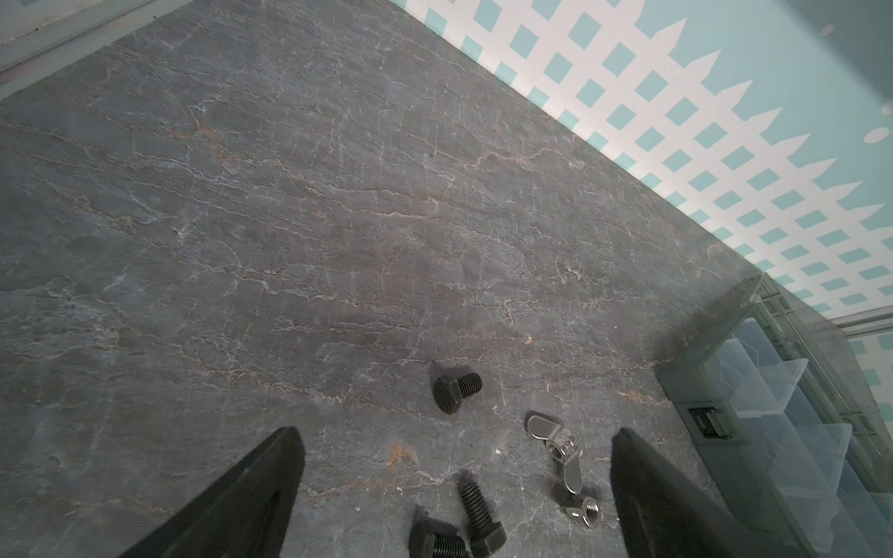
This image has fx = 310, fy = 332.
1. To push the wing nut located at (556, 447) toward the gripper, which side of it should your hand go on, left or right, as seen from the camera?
right
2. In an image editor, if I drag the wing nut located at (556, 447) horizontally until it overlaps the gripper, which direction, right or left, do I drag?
left
